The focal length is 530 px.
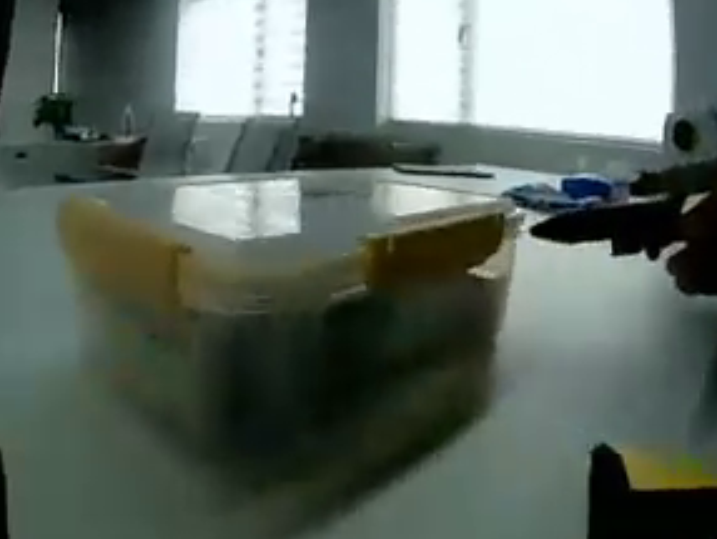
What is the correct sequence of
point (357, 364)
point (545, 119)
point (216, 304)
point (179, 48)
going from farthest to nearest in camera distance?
point (179, 48), point (545, 119), point (357, 364), point (216, 304)

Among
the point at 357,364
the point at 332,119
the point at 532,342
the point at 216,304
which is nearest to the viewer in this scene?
the point at 216,304

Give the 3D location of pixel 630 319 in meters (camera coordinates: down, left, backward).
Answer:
(0.044, -0.216, -0.381)

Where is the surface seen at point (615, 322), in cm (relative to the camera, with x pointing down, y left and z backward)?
(4.5, -19.8, -37.4)

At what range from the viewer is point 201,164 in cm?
309.5

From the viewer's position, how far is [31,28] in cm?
507.5

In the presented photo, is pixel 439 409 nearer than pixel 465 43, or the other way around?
pixel 439 409

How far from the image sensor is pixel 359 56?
3.219 meters

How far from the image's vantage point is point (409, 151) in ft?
9.890

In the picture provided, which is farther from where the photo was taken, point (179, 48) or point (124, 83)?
point (124, 83)

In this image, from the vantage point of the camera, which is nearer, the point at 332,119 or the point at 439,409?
the point at 439,409

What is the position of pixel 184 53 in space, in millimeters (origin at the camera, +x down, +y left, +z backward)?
(-2061, 1668, -4611)

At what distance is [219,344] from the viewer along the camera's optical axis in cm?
19.4

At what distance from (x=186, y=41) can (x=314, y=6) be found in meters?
1.812

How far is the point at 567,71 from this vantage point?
2398 millimetres

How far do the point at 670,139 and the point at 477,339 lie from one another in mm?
228

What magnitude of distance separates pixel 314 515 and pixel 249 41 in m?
4.311

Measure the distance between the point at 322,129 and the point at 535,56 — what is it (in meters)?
1.590

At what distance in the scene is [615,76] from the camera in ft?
7.335

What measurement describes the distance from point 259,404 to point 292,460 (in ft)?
0.088

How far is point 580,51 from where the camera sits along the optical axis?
7.630 ft

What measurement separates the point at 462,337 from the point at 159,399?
0.177m

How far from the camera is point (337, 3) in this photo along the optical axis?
3.258m
